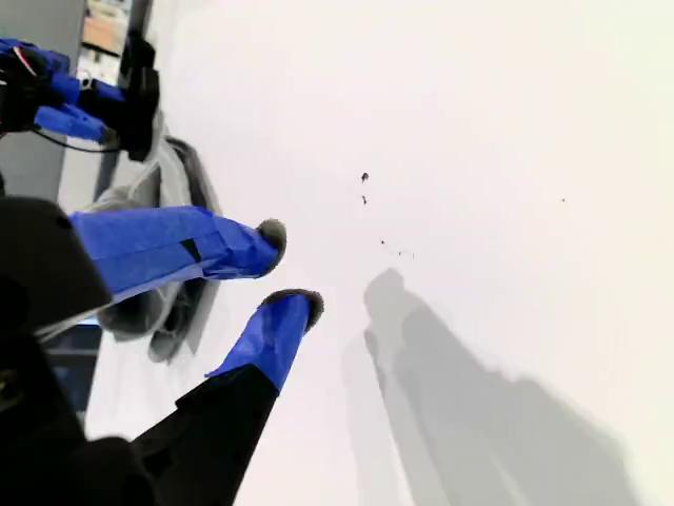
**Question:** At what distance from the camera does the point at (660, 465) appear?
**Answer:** 8.2 centimetres

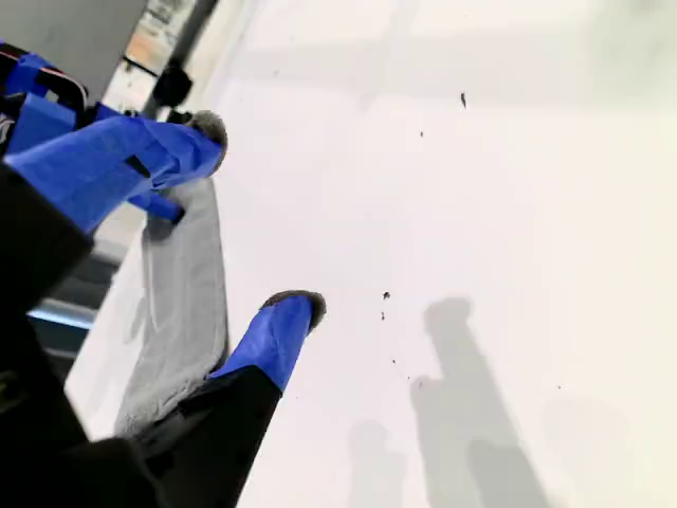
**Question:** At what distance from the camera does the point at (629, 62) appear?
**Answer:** 13.8 centimetres

